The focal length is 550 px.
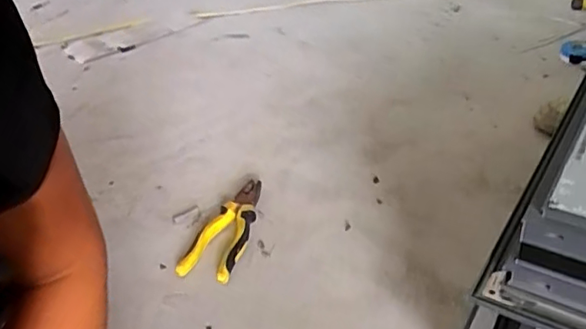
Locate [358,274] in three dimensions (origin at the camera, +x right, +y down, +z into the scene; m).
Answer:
(0.078, 0.131, 0.657)

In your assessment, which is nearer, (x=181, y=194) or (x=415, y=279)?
(x=415, y=279)

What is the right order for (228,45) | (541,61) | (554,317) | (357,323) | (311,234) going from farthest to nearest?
(228,45)
(541,61)
(311,234)
(357,323)
(554,317)

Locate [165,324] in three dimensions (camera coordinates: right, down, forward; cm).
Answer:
(-14.2, 17.8, 61.7)

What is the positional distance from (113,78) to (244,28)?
37.8 cm

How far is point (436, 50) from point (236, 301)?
0.78 metres

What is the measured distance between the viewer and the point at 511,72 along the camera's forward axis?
101.8cm

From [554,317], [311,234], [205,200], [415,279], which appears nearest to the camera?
[554,317]

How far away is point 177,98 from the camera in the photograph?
1015 millimetres

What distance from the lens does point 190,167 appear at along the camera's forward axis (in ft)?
2.83

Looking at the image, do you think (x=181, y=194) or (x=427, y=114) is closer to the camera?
(x=181, y=194)

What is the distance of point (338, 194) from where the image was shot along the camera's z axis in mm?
778

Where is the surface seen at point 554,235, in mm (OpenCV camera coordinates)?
(176, 48, 372)

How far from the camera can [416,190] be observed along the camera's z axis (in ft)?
2.50

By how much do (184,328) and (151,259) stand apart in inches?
5.22

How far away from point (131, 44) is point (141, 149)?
452 millimetres

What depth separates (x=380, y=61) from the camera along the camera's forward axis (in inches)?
44.25

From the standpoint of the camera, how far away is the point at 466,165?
0.81 metres

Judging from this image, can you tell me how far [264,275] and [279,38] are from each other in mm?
746

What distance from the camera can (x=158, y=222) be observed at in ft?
2.53

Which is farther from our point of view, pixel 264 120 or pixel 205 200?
pixel 264 120

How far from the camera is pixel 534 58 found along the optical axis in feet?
3.49

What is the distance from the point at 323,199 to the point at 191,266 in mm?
205
